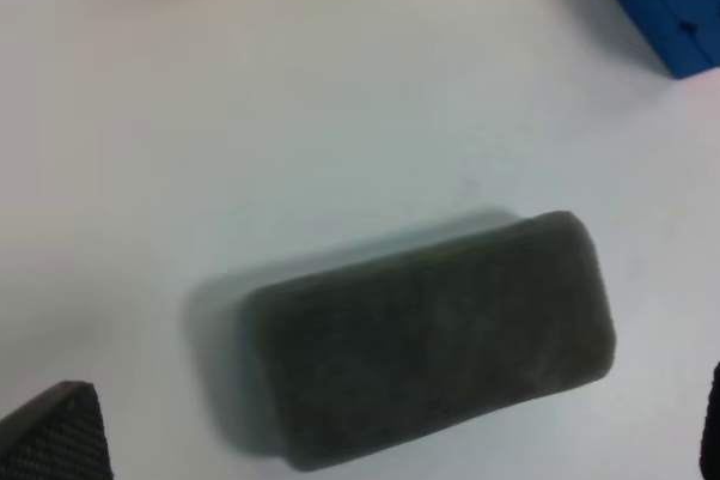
The remaining forward travel before the fingers are even with the eraser at (428, 338) is 85 mm.
Measured sideways from the fingers, the position of the eraser at (428, 338) is 10 mm to the right.
